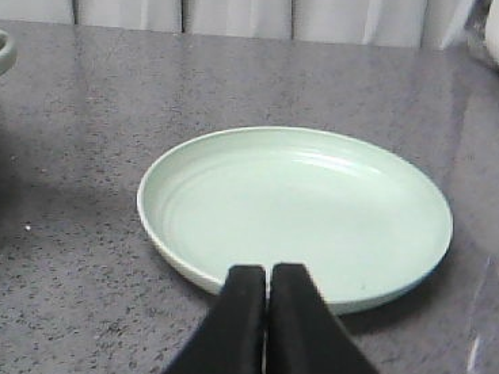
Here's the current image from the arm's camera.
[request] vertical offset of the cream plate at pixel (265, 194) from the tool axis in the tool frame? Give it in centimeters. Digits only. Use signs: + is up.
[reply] -12.4
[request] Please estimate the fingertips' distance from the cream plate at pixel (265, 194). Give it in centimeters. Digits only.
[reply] 33.7
